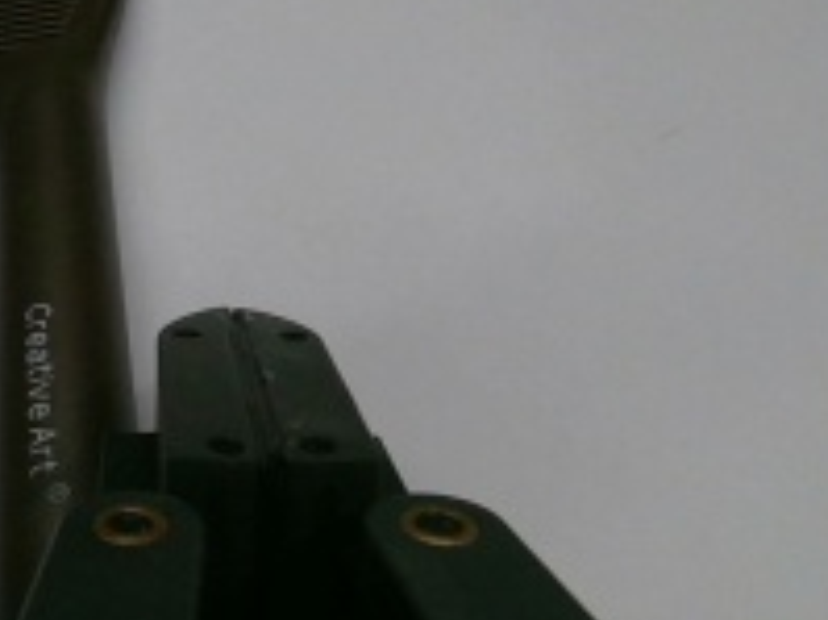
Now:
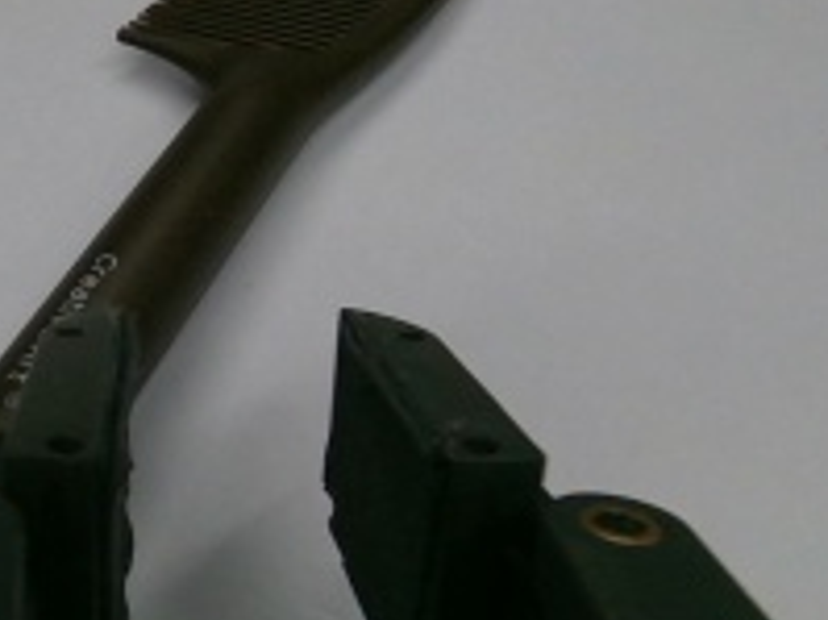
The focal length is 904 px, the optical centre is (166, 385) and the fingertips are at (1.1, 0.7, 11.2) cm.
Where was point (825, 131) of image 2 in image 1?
[665, 120]
